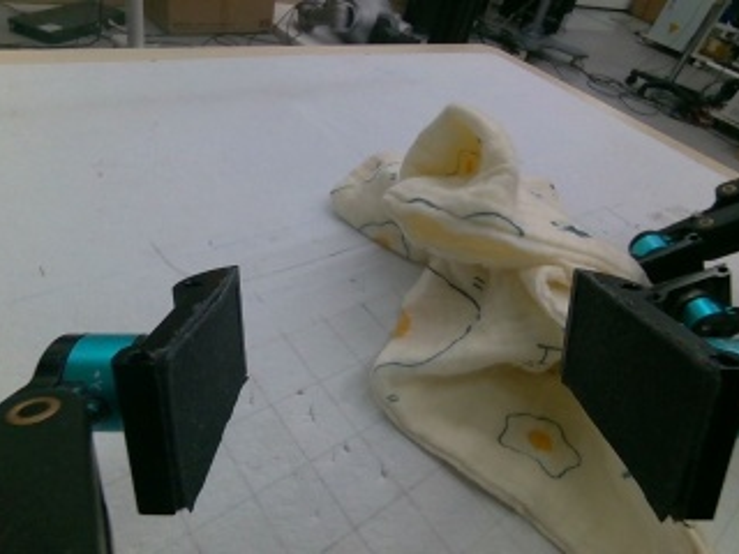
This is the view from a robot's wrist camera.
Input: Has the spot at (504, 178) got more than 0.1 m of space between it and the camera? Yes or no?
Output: Yes.
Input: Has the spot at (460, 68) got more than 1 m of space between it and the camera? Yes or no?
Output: No.
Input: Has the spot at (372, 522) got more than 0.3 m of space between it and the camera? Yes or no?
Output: No.
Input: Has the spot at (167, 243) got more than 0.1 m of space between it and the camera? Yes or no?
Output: Yes.
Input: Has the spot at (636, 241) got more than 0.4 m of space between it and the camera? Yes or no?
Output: No.
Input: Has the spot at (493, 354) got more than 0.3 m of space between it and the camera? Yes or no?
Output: No.
